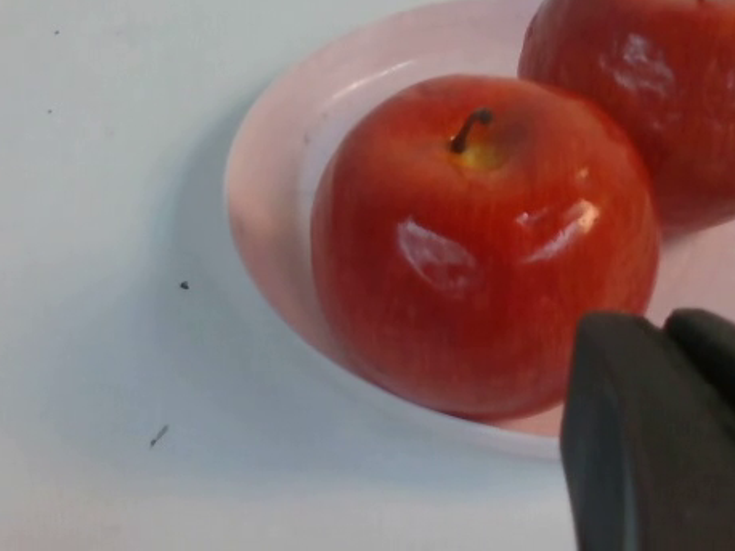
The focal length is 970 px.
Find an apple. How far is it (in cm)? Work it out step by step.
Pixel: (485, 212)
Endpoints: (312, 247), (658, 247)
Size in the image = 658 − 312 = 346 px
Physical size ≈ 7.7 cm
Depth = focal length × physical size ÷ size in the image = 970 × 7.7 ÷ 346 = 21.6 cm
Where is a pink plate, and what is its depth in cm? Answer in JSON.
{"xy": [732, 269], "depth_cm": 27.5}
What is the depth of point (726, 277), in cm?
27.3
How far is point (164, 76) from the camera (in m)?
0.369
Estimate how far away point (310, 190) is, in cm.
31.1
